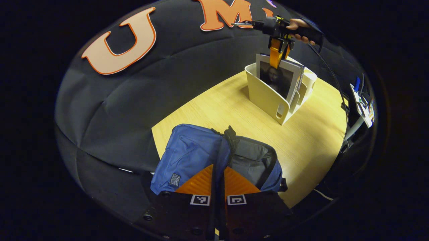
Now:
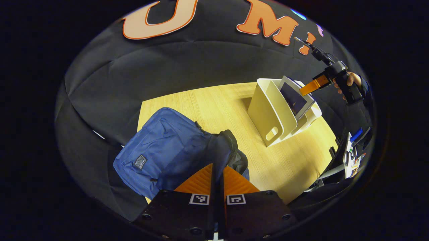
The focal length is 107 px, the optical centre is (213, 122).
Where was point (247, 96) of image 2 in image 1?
[243, 85]
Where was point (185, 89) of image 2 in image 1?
[185, 101]
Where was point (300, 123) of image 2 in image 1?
[302, 92]
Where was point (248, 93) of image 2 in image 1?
[243, 83]
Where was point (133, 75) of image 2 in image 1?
[131, 106]
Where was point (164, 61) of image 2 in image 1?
[153, 84]
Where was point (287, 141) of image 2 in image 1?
[298, 113]
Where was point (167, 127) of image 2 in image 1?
[187, 142]
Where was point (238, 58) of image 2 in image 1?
[216, 56]
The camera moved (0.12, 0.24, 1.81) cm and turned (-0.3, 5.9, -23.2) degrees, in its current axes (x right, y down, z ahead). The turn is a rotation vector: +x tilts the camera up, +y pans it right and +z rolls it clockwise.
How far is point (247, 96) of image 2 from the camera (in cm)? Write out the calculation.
In image 1: (243, 85)
Lens distortion: too large to triangulate
Estimated depth ≈ 55.3 cm
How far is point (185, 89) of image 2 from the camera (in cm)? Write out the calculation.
In image 1: (185, 101)
Lens distortion: too large to triangulate
Estimated depth ≈ 53.5 cm
